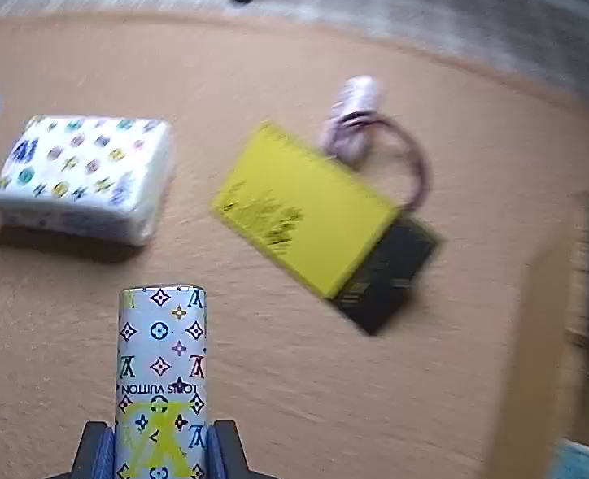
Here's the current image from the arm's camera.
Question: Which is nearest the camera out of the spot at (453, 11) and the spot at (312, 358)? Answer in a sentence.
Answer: Out of the spot at (453, 11) and the spot at (312, 358), closest to the camera is the spot at (312, 358).

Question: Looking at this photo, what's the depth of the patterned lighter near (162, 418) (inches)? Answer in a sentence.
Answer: The patterned lighter near (162, 418) appears at a camera distance of 4.3 inches.

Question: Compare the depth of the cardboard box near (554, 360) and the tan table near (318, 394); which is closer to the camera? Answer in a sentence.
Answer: In the depth comparison of the cardboard box near (554, 360) and the tan table near (318, 394), the closer one is the cardboard box.

